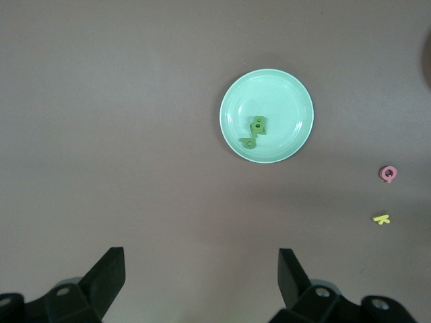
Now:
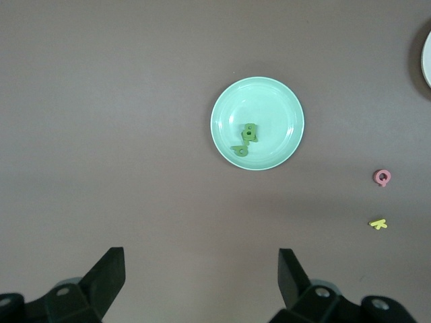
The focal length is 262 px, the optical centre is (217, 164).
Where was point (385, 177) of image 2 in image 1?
[391, 174]
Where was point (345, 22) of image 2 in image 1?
[361, 14]
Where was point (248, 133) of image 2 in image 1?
[257, 126]
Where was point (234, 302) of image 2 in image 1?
[237, 290]
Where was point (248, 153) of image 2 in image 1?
[256, 145]
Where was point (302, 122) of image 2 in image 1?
[312, 117]
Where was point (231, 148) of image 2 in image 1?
[239, 140]
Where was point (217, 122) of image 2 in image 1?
[226, 113]
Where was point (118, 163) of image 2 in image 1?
[125, 151]
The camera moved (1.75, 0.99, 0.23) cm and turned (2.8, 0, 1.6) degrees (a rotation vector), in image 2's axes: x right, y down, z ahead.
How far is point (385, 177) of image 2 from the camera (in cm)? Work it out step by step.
In image 1: (391, 174)
Lens distortion: small
Corrected for the turn = (391, 174) rotated by (-2.8, 0, -1.6) degrees = (392, 182)
Shift in x = 392 - 385 = 7 px, too small to triangulate
Estimated depth ≈ 58.4 cm
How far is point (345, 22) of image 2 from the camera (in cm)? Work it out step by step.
In image 1: (361, 14)
Lens distortion: small
Corrected for the turn = (361, 14) rotated by (-2.8, 0, -1.6) degrees = (353, 27)
Shift in x = 353 - 345 = 8 px, too small to triangulate
Estimated depth ≈ 55.1 cm
